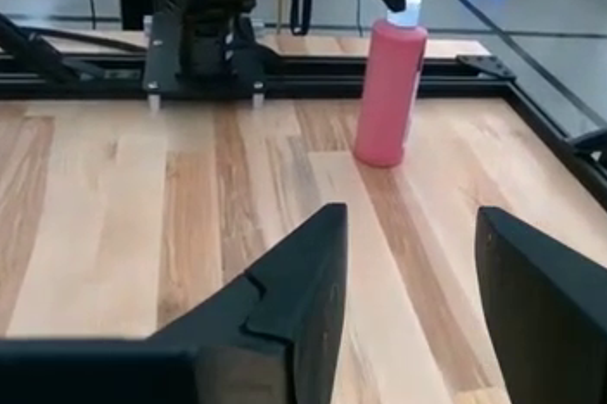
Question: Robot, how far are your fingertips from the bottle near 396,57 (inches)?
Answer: 15.3 inches

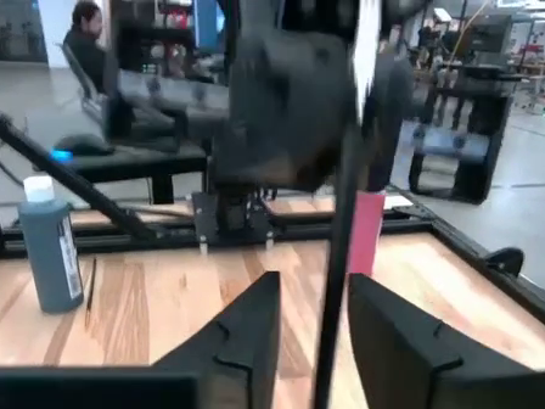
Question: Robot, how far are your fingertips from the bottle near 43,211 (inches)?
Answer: 16.3 inches

